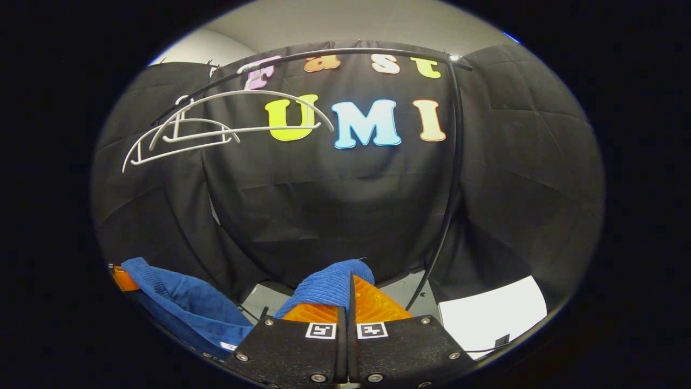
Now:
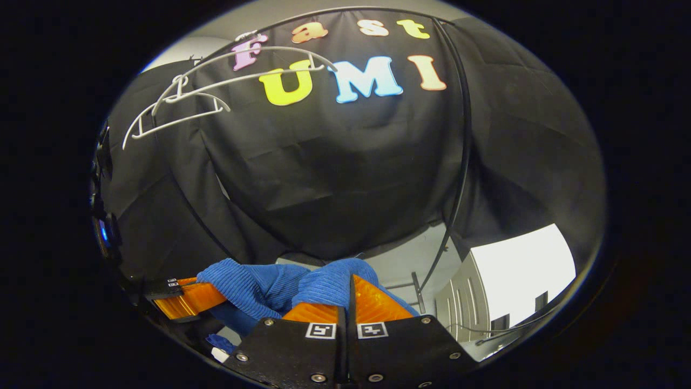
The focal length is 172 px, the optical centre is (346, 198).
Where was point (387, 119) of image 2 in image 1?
[381, 170]
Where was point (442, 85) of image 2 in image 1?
[442, 136]
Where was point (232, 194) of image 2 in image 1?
[222, 219]
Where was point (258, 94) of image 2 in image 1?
[262, 124]
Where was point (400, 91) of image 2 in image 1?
[398, 141]
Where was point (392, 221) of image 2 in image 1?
[371, 267]
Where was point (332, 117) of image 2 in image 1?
[327, 162]
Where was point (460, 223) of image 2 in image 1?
[441, 271]
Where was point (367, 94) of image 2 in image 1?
[365, 142]
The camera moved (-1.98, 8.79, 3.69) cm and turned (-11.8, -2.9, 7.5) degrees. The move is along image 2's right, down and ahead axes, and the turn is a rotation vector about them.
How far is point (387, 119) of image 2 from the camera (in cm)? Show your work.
Same point in image 1: (381, 170)
Lens distortion: too large to triangulate
Estimated depth ≈ 77.6 cm
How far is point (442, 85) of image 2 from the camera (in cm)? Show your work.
Same point in image 1: (442, 136)
Lens distortion: too large to triangulate
Estimated depth ≈ 66.3 cm
